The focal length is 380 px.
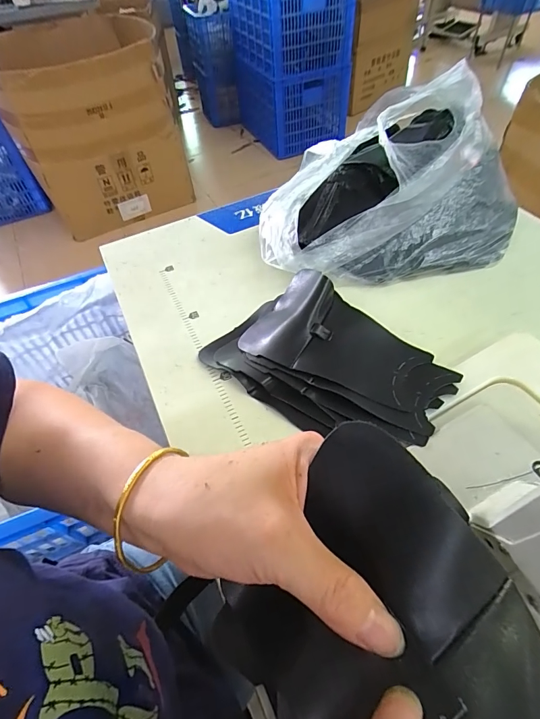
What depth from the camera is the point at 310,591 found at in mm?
142

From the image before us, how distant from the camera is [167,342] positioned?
1.397 ft

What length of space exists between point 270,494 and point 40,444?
6.53 inches

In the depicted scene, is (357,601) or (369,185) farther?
(369,185)

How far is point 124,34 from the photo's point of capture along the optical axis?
2005mm

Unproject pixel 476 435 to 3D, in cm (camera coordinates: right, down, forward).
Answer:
(16.4, 6.1, 30.7)

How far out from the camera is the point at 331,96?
2.401 metres

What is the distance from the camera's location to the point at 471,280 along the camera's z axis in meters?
0.452

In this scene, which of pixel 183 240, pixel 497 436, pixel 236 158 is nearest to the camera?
pixel 497 436

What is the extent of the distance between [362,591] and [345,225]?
376 millimetres

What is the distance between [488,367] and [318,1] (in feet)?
8.682

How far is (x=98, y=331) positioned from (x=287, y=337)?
591 millimetres

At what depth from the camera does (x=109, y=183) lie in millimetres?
1745

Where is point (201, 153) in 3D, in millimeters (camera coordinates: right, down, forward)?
(-441, -1326, 2474)

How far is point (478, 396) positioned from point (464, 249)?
0.213 metres

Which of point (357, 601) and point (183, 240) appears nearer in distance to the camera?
point (357, 601)

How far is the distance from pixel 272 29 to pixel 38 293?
209.9 centimetres

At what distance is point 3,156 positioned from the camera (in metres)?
1.829

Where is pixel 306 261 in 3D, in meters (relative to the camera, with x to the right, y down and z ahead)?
(0.040, -0.110, 0.431)

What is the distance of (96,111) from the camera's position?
4.935ft

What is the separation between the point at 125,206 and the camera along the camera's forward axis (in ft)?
6.052

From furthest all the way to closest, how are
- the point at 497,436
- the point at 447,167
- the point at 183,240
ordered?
the point at 183,240
the point at 447,167
the point at 497,436
